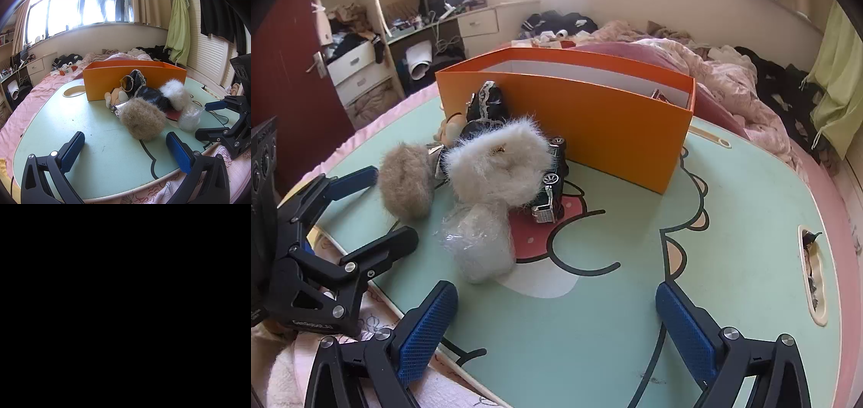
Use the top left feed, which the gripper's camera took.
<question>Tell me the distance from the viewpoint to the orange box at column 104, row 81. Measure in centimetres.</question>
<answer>The depth is 18.2 cm.</answer>
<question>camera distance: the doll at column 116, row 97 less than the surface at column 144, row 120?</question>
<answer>Nope</answer>
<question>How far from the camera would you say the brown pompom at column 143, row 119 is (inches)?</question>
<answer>About 3.7 in from the camera.</answer>
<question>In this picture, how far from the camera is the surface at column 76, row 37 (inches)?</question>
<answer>Approximately 41.3 in.</answer>
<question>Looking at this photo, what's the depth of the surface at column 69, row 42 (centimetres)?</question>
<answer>It's roughly 106.5 cm from the lens.</answer>
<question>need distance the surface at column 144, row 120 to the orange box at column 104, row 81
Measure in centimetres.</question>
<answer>Straight line: 12.3 cm.</answer>
